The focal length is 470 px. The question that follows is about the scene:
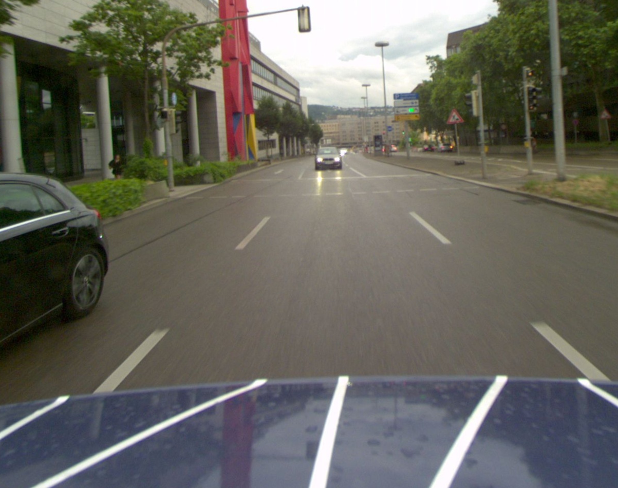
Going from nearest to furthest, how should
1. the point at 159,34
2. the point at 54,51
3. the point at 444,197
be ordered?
1. the point at 444,197
2. the point at 159,34
3. the point at 54,51

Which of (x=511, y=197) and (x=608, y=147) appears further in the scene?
(x=608, y=147)

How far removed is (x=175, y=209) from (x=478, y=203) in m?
7.83

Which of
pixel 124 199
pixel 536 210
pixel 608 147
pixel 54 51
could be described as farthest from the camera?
pixel 608 147

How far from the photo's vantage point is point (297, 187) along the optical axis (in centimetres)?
1755

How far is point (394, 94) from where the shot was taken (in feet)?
112

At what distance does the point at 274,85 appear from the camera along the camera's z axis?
7442 cm

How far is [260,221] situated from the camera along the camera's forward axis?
10.3 meters

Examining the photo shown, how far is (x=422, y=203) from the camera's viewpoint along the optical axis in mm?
11785

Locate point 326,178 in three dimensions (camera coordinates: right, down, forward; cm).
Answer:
(90, -300, 2129)

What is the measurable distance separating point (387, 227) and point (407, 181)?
9.84 meters

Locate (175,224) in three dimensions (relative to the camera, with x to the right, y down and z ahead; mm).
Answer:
(-2803, -475, 10443)

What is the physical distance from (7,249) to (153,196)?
10052mm

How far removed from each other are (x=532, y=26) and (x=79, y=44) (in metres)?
27.4

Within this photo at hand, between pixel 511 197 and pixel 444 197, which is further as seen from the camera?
pixel 444 197

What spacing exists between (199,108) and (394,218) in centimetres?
4156

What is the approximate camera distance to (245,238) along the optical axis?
339 inches

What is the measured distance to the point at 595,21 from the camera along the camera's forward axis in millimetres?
28733

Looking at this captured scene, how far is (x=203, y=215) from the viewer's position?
11.5 metres

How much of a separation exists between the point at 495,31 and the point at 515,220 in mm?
32596

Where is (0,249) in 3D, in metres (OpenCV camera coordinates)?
(-2.23, 0.01, 3.70)

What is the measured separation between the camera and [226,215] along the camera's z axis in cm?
1142

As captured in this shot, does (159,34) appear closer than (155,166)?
Yes
